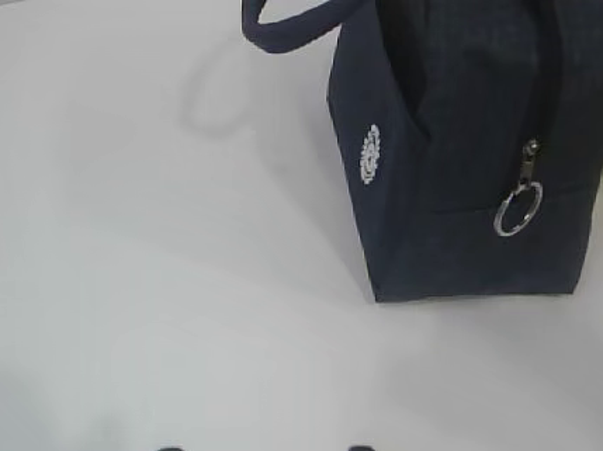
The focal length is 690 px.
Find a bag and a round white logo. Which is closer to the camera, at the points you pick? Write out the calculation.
Bag: pixel (480, 113), depth ≈ 30.8 cm
Round white logo: pixel (370, 155), depth ≈ 40.9 cm
Compare the depths: 30.8 < 40.9
Answer: bag
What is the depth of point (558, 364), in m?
0.393
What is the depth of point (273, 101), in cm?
55.1
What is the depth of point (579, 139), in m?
0.322
